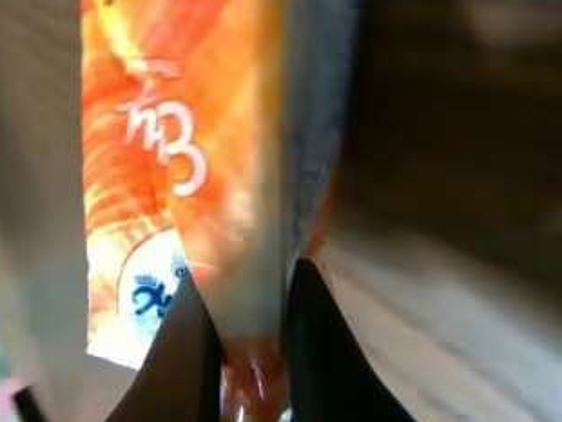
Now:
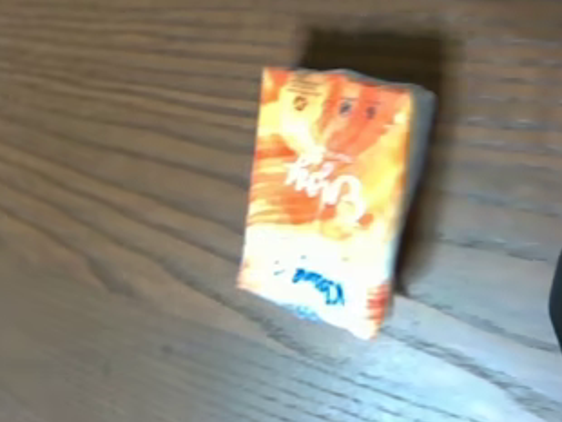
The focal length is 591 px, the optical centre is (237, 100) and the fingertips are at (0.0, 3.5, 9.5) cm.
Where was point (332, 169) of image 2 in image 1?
[155, 95]
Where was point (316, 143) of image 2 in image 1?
[141, 58]
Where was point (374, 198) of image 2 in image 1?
[222, 139]
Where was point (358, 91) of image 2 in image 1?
out of view
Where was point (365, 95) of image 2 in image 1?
out of view
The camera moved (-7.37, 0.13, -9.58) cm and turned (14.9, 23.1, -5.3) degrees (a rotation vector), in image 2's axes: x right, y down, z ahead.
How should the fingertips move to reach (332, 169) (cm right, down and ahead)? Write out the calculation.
In image 1: (155, 95)
Lens distortion: small
Corrected for the turn = (155, 95) rotated by (-14.9, -23.1, 5.3) degrees = (-134, 244)
Shift in x = -134 - 332 = -466 px
Pixels from centre = -134 - 237 = -371 px
Depth = (focal length * move right - pixels from centre * move ahead) / shift = (591 * (-7.37) - (-371) * (-9.58)) / (-466) = (-4355.67 - 3554.18) / (-466) = -7909.85 / (-466) = 17.0 cm
Right of the camera = (x - centre x) * depth / focal length = (332 - 237) * 17.0 / 591 = 2.7 cm
Down from the camera = (y - centre y) * depth / focal length = (169 - 100) * 17.0 / 591 = 2.0 cm
From the fingertips = (right, down, depth) - fingertips = (2.7, 2.0, 17.0) - (0.0, 3.5, 9.5) = (2.7, -1.5, 7.5) cm
Between the fingers? no
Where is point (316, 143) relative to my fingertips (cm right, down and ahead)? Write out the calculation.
In image 1: (141, 58)
Lens distortion: small
Corrected for the turn = (141, 58) rotated by (-14.9, -23.1, 5.3) degrees = (-144, 198)
Shift in x = -144 - 316 = -460 px
Pixels from centre = -144 - 237 = -381 px
Depth = (focal length * move right - pixels from centre * move ahead) / shift = (591 * (-7.37) - (-381) * (-9.58)) / (-460) = (-4355.67 - 3649.98) / (-460) = -8005.65 / (-460) = 17.4 cm
Right of the camera = (x - centre x) * depth / focal length = (316 - 237) * 17.4 / 591 = 2.3 cm
Down from the camera = (y - centre y) * depth / focal length = (143 - 100) * 17.4 / 591 = 1.3 cm
From the fingertips = (right, down, depth) - fingertips = (2.3, 1.3, 17.4) - (0.0, 3.5, 9.5) = (2.3, -2.2, 7.9) cm
Between the fingers? no
